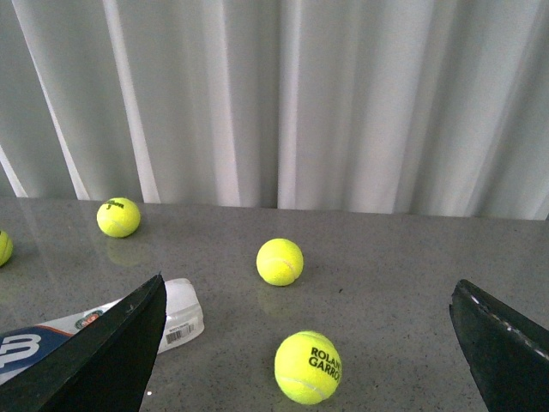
> I'd like to know the distance between the point at [451, 70] and the point at [515, 292]. Use cm. Digits only.
37
> I'd like to know the distance between the point at [294, 164] and the point at [521, 235]. Use cm. Digits only.
44
> I'd like to know the distance between the point at [147, 178] and the point at [512, 75]. Use cm. Digits only.
66
> What's the depth of the point at [451, 70] in this frame? Use cm. Digits only.
57
> Where along the depth axis is the point at [294, 164], counting from the camera? Use cm. Digits only.
64
> How far from the camera would you say the point at [515, 292] is? Use cm. Digits only.
50
> Out of the point at [521, 235] and the point at [512, 75], which is closer in?
point at [512, 75]
> How far does the point at [147, 178] lie from the point of view of this shot? Use cm. Digits only.
67
